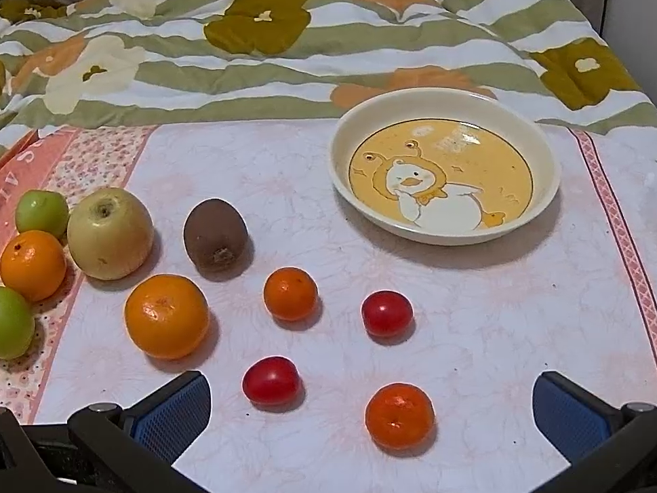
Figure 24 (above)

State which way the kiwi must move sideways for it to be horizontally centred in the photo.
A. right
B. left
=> A
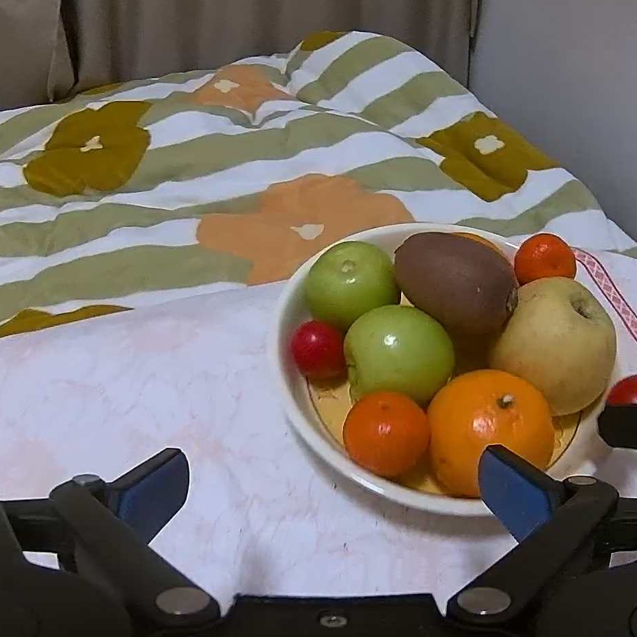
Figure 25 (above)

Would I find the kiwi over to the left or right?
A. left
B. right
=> B
